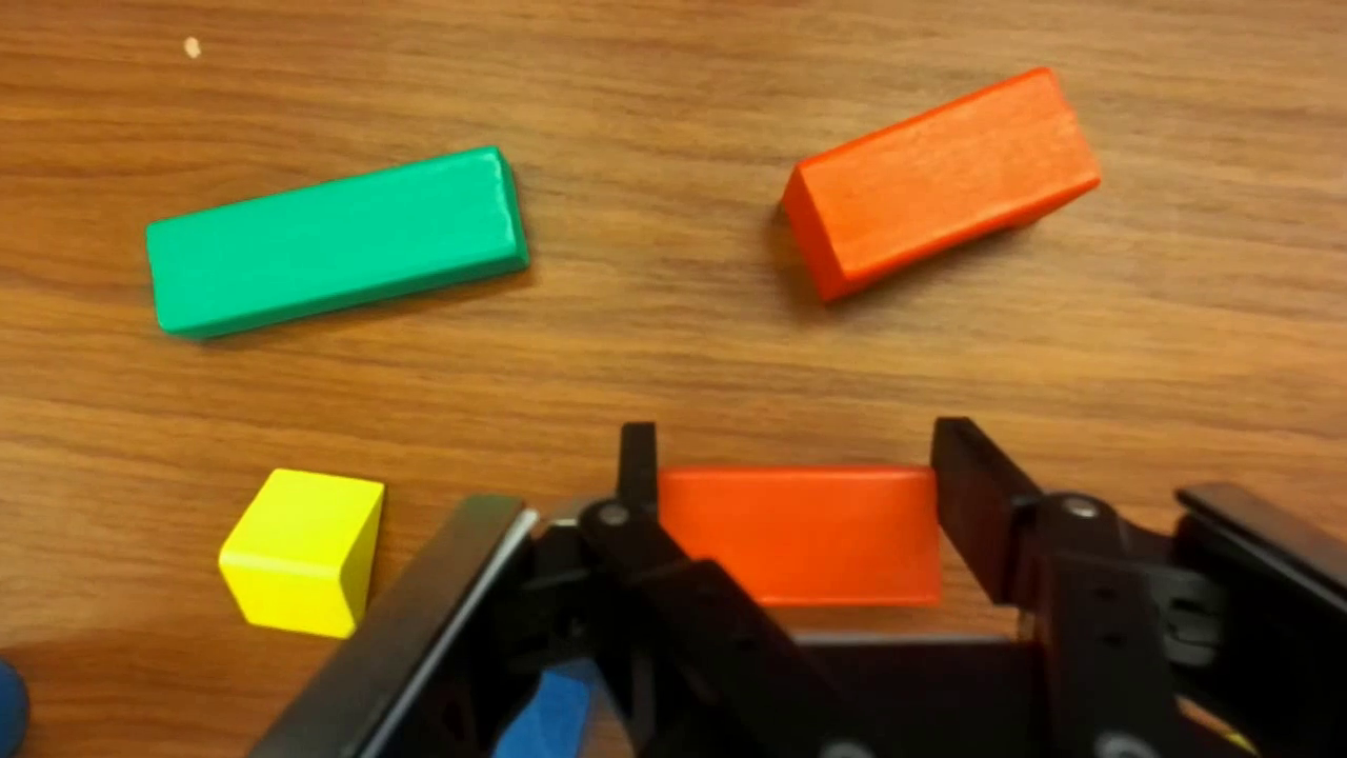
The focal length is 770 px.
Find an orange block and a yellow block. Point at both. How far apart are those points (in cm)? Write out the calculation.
Orange block: at (970, 170), depth ≈ 17.3 cm
Yellow block: at (297, 554), depth ≈ 18.6 cm
Difference in the image plane ≈ 18.1 cm
Depth difference = 18.6 - 17.3 = 1.3 cm
Total distance = sqrt(difference in the image plane^2 + depth difference^2) = sqrt(18.1^2 + 1.3^2) = 18.1 cm
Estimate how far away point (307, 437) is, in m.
0.210
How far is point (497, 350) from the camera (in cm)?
21.0
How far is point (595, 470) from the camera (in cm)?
20.7
